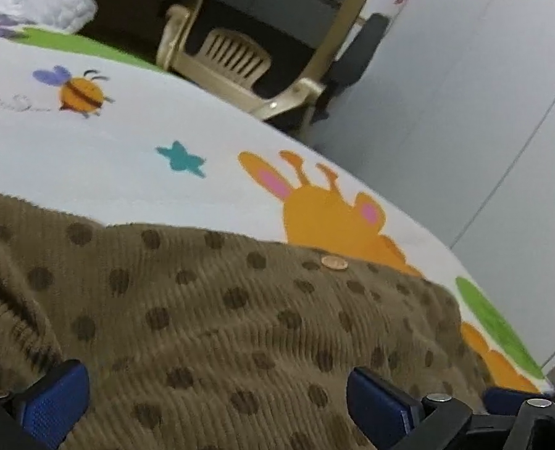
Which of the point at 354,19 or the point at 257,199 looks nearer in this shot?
the point at 257,199

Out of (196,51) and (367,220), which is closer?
(367,220)

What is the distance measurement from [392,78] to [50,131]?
131.9cm

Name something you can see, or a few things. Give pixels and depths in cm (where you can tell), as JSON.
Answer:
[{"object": "office chair", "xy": [265, 8], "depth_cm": 130.5}, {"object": "small button", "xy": [334, 262]}]

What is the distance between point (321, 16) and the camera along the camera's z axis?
121.9 cm

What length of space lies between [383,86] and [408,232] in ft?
3.442

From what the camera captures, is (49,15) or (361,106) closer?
(49,15)

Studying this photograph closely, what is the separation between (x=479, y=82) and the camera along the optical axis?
1.094 metres

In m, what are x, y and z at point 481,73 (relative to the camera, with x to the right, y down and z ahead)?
(0.543, -0.403, 1.096)

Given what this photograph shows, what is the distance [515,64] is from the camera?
997 millimetres

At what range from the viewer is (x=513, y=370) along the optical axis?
15.13 inches

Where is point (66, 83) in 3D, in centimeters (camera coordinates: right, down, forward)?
(-17.1, -12.2, 34.6)

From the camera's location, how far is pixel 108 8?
1329 millimetres

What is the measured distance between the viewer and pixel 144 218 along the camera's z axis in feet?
0.864

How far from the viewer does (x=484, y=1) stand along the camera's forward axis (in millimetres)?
1125

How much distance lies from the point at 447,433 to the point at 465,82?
123.9 centimetres

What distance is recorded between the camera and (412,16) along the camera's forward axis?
139.8 cm

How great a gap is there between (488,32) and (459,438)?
128.3 centimetres
